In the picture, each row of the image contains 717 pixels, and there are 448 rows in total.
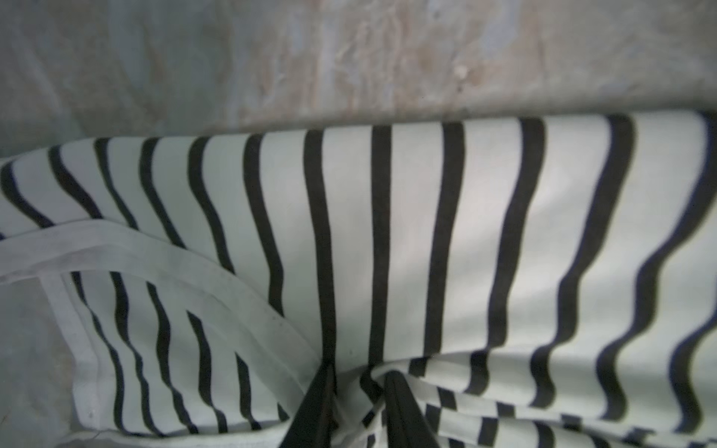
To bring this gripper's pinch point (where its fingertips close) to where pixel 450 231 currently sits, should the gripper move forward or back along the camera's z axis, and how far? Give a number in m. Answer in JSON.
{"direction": "back", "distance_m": 0.020}

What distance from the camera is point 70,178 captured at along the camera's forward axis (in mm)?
90

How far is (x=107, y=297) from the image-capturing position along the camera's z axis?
0.344 feet

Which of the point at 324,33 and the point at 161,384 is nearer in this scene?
the point at 324,33

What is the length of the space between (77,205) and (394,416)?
12.9 centimetres

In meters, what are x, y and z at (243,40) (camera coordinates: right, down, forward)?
(-0.034, -0.055, 0.078)

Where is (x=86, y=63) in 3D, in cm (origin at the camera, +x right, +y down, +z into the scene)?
(-9.5, -5.5, 8.9)

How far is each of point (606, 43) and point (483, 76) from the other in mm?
28

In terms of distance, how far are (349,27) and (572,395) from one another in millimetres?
126

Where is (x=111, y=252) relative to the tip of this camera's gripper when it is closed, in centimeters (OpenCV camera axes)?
(-9.3, -4.2, 0.3)

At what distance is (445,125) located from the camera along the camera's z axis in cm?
6.9

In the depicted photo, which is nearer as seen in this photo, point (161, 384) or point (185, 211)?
point (185, 211)

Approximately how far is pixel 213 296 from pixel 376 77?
9.1cm

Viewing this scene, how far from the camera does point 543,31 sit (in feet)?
0.210

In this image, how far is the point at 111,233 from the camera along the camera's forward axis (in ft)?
0.310

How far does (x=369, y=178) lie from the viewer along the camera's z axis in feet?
0.243

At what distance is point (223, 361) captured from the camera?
10.3 centimetres

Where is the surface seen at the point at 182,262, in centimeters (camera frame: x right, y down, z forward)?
(-6.3, 1.1, 9.3)

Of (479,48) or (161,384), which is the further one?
(161,384)

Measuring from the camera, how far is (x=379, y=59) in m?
0.072

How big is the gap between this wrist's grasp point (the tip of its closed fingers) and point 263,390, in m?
0.038

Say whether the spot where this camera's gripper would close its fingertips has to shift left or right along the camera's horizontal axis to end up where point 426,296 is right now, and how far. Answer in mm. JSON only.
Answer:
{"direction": "right", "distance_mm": 24}

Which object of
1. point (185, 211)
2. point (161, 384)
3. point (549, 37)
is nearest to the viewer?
point (549, 37)

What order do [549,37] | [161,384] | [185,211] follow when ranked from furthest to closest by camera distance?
[161,384] → [185,211] → [549,37]

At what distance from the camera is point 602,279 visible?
0.069 metres

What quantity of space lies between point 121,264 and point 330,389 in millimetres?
92

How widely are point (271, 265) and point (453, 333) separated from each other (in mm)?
65
